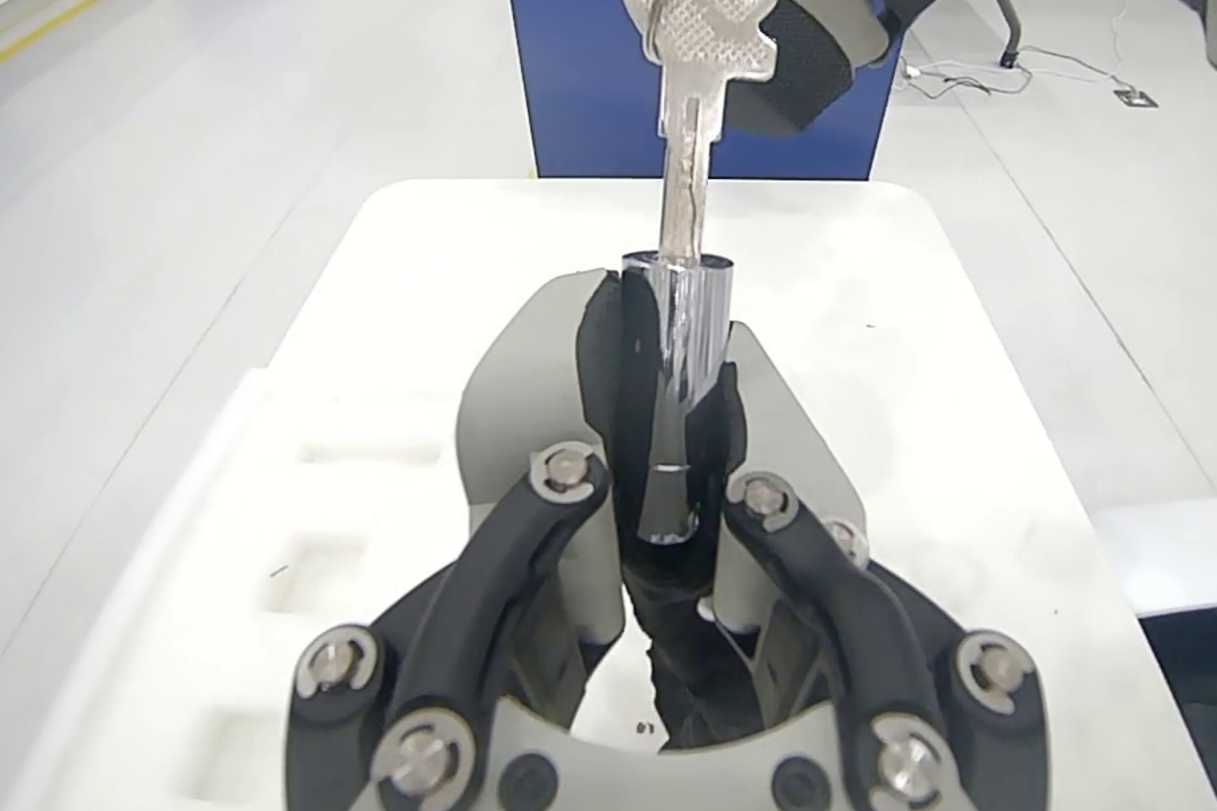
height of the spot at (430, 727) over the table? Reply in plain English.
It's 300 mm up.
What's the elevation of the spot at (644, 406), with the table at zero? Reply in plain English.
It's 287 mm up.
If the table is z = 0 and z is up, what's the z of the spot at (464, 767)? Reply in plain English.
It's 301 mm up.
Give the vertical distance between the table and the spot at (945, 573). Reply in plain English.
Its height is 0 mm.
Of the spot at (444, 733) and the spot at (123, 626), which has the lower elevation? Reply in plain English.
The spot at (123, 626) is lower.
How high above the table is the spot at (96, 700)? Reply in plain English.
Its height is 33 mm.
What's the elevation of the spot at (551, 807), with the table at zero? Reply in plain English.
Its height is 300 mm.
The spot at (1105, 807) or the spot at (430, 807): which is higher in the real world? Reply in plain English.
It's the spot at (430, 807).
